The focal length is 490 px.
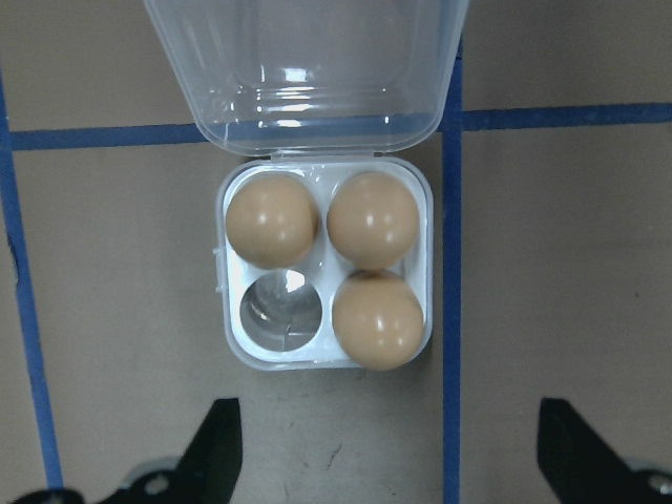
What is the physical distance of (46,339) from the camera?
0.275 m

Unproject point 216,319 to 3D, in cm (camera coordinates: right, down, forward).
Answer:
(-6.9, 3.8, 27.2)

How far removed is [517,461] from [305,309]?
0.519 feet

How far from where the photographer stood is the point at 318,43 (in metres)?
0.242

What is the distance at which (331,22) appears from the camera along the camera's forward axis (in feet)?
0.787

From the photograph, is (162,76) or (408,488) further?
(408,488)

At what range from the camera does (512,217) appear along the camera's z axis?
0.261 metres

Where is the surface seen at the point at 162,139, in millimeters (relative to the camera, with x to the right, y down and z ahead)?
(-93, -59, 255)

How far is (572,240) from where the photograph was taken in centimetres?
26.2

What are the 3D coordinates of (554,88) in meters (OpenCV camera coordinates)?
(0.110, -0.084, 0.249)

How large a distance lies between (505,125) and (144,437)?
0.268m

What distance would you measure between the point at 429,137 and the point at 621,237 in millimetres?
117

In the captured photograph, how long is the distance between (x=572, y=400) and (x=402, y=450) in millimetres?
102

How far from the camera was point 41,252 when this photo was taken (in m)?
0.266

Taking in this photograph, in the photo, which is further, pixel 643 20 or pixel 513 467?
pixel 513 467

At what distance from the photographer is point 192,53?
0.769ft

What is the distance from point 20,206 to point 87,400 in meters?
0.115

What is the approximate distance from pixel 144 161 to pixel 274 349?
0.121 m

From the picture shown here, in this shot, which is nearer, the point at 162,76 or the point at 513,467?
the point at 162,76

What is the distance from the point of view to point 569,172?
256mm

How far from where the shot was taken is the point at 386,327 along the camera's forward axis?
0.212 meters
